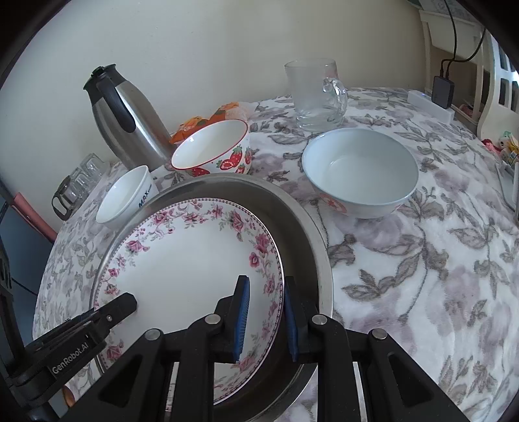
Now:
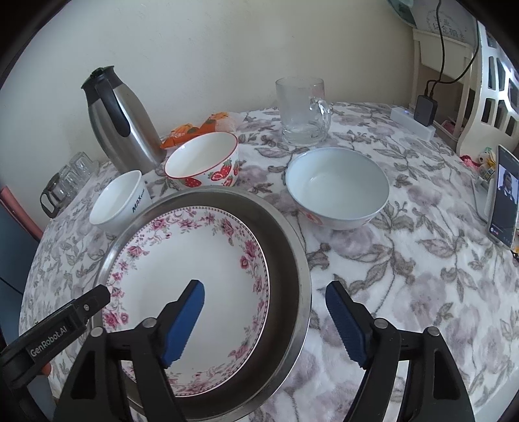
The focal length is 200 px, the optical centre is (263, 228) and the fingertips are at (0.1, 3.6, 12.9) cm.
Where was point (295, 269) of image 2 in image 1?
[314, 266]
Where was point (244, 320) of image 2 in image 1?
[251, 326]
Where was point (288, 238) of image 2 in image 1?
[305, 230]
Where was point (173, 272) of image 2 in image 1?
[176, 269]
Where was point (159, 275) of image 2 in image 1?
[160, 272]
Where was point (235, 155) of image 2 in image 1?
[246, 141]
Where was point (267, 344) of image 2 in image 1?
[280, 354]
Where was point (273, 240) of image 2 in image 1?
[288, 233]
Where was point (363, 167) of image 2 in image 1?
[387, 147]
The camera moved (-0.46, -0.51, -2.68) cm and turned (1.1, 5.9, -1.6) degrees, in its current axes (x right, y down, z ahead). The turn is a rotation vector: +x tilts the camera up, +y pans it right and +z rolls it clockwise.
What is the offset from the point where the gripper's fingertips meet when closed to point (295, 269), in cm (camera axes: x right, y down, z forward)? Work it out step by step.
Match in image 1: (314, 266)
Lens distortion: small
Without the rotation = (314, 266) rotated by (-1.1, -5.9, 1.6) degrees = (292, 270)
Disparity in x = 292 - 295 = -3 px, too small to triangulate
Depth ≈ 13.8 cm
Right of the camera = (x - centre x) * depth / focal length = (295 - 263) * 13.8 / 200 = 2.2 cm
Down from the camera = (y - centre y) * depth / focal length = (269 - 228) * 13.8 / 200 = 2.8 cm
From the fingertips = (right, down, depth) - fingertips = (2.2, 2.8, 13.8) - (0.1, 3.6, 12.9) = (2.1, -0.8, 0.9) cm
Between the fingers? maybe
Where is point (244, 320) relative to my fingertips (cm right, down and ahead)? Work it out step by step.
Match in image 1: (251, 326)
Lens distortion: too large to triangulate
Depth ≈ 14.5 cm
Right of the camera ≈ -1.5 cm
Down from the camera ≈ 7.2 cm
From the fingertips = (right, down, depth) - fingertips = (-1.5, 7.2, 14.5) - (0.1, 3.6, 12.9) = (-1.6, 3.6, 1.6) cm
Between the fingers? no
